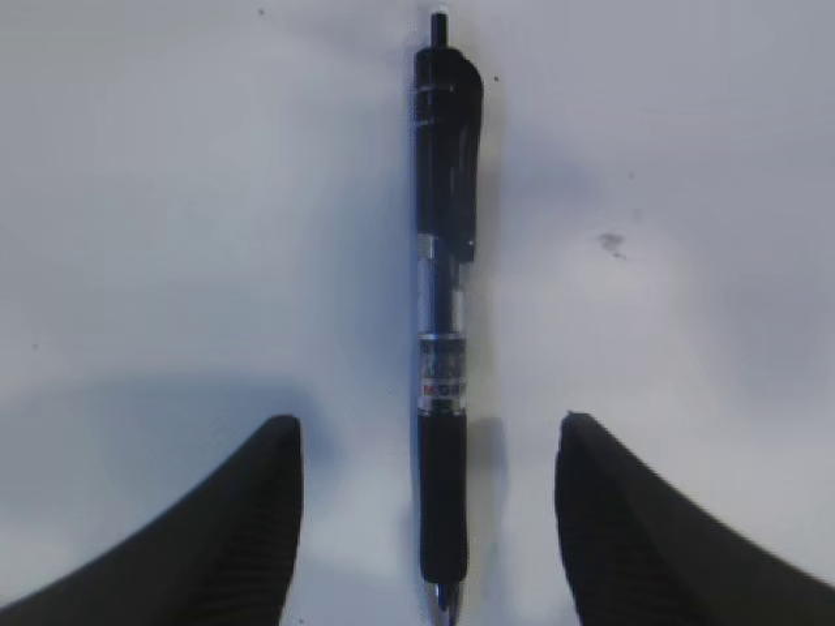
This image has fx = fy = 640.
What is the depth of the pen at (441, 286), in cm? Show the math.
Physical size ~ 12.1 cm
Endpoints: (431, 589), (449, 45)
Size in the image = sqrt((449 - 431)**2 + (589 - 45)**2) = 544 px
Distance = focal length * physical size / size in the image = 640 * 12.1 / 544 = 14.2 cm
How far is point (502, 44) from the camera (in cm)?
15.0
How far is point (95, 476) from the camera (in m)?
0.154
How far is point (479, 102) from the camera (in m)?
0.143
